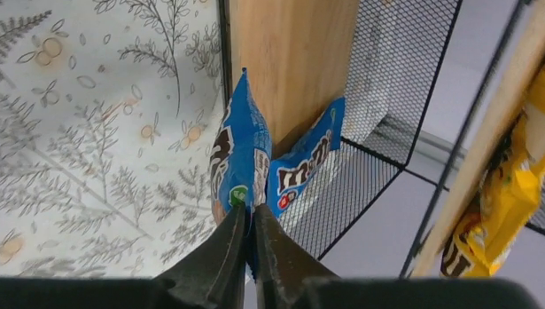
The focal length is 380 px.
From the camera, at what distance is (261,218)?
117 millimetres

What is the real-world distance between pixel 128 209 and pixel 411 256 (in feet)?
0.611

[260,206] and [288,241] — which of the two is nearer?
[288,241]

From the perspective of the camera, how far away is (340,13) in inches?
12.82

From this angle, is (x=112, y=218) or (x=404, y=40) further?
(x=404, y=40)

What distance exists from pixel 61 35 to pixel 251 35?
0.118 meters

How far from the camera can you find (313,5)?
290 mm

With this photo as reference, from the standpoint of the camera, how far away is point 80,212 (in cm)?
22.3

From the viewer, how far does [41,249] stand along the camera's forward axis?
0.212 m

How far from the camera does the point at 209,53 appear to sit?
250mm

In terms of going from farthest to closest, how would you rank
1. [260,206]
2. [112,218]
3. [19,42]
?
[112,218] → [19,42] → [260,206]

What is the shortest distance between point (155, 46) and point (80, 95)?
0.166ft

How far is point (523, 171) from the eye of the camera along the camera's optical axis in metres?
0.206

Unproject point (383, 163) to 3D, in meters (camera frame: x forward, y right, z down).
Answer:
(0.411, 0.116, 0.010)

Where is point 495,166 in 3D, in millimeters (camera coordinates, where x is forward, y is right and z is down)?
(233, 132, 7)

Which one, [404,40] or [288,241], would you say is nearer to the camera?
[288,241]

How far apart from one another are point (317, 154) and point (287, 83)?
7.4cm

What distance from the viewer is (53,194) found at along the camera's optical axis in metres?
0.203

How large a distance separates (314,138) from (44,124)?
8.73 inches

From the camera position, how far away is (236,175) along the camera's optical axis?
0.498 ft

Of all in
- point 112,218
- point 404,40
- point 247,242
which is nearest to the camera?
point 247,242

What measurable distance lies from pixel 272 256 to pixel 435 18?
0.452 metres

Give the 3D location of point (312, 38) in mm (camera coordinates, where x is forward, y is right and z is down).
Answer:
(310, 31, -92)
